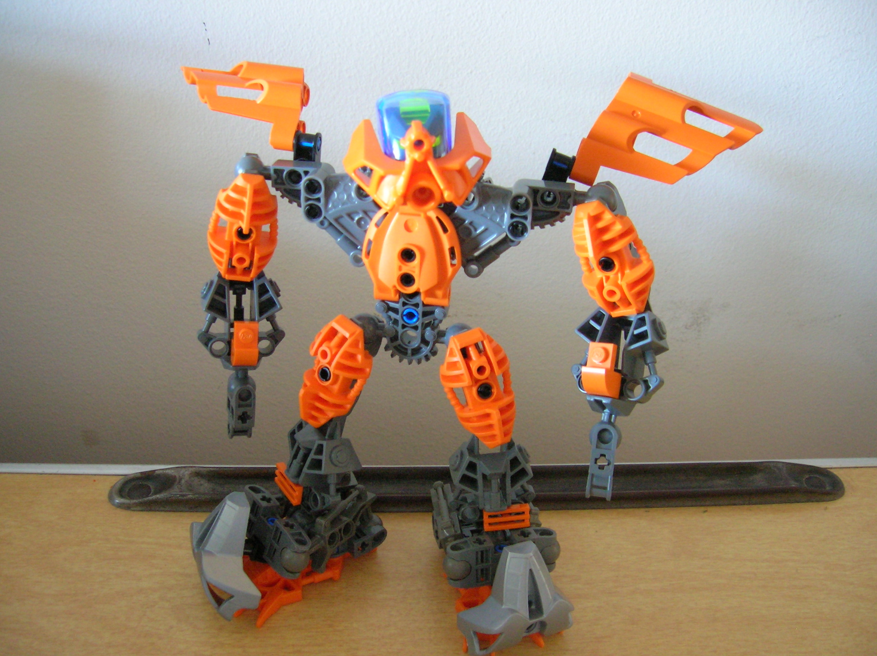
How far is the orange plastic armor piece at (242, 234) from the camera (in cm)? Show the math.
Edge pixels: (248, 173), (239, 281)
Actual span ≈ 3.5 cm
Span in the image = sqrt((248 - 239)^2 + (281 - 173)^2) = 108 px
Focal length ≈ 860 px
Depth = focal length * actual span / span in the image = 860 * 3.5 / 108 = 27.9 cm
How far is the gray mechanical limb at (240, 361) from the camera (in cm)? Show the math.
Edge pixels: (241, 281), (247, 437)
Actual span ≈ 5.1 cm
Span in the image = sqrt((247 - 241)^2 + (437 - 281)^2) = 156 px
Depth = focal length * actual span / span in the image = 860 * 5.1 / 156 = 28.1 cm
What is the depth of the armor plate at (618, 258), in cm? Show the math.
Edge pixels: (597, 199), (625, 315)
Actual span ≈ 3.7 cm
Span in the image = sqrt((625 - 597)^2 + (315 - 199)^2) = 119 px
Depth = focal length * actual span / span in the image = 860 * 3.7 / 119 = 26.7 cm
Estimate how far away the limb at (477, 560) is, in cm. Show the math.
Edge pixels: (470, 436), (523, 636)
Actual span ≈ 7.2 cm
Span in the image = sqrt((523 - 470)^2 + (636 - 436)^2) = 207 px
Depth = focal length * actual span / span in the image = 860 * 7.2 / 207 = 29.9 cm
